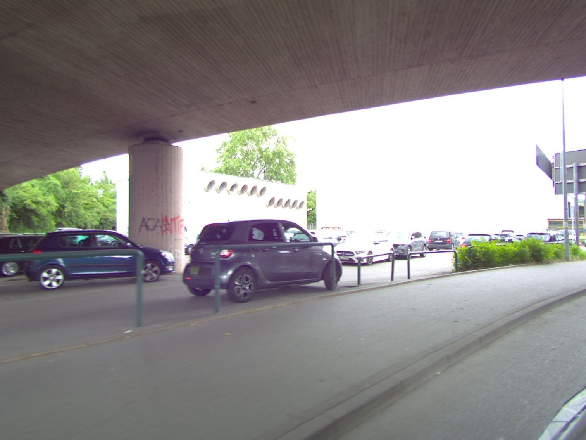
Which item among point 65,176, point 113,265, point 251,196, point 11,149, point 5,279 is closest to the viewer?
point 113,265

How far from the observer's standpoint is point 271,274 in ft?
24.1

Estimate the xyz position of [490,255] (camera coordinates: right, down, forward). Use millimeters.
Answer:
(7218, 1233, 14762)

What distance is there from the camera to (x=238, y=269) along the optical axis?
6.92 m

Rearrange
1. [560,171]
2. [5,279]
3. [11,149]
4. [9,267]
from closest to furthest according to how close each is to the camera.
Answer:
[5,279] → [9,267] → [11,149] → [560,171]

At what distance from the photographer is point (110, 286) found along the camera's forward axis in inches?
377

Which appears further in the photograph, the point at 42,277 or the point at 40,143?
the point at 40,143

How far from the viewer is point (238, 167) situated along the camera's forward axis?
5614 cm

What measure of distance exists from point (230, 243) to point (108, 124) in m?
8.55

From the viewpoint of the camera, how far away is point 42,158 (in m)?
15.9

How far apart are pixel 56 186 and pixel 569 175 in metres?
49.0

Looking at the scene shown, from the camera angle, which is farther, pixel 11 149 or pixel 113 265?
pixel 11 149

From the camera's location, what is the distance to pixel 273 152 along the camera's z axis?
5877 cm

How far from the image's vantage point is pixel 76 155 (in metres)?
15.7

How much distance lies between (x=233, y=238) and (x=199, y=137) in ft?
27.5

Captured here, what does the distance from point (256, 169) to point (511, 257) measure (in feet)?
153

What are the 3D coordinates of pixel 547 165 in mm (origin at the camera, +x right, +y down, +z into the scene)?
(37633, -7778, 60367)

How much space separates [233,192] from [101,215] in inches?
1160

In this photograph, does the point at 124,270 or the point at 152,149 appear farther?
the point at 152,149

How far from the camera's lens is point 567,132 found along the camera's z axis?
55.0 ft

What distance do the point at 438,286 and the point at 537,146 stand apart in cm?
5285

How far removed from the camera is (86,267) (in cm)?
975

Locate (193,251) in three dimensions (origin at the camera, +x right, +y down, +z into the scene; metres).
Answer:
(-2.01, 0.60, 7.62)
